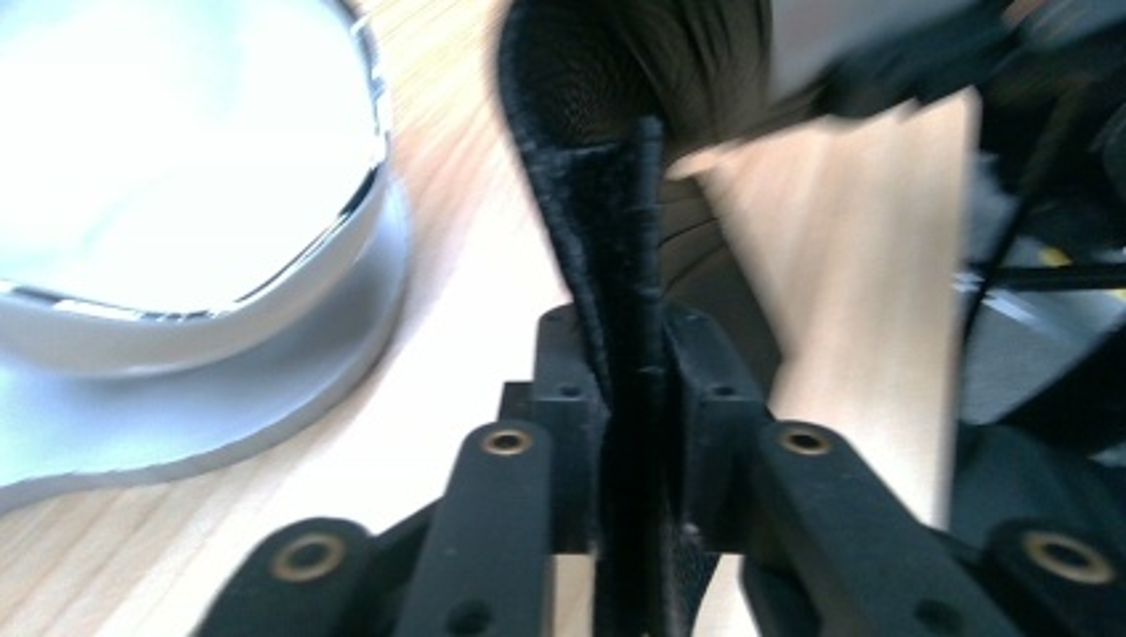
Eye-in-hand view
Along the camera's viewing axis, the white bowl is 21 centimeters out.
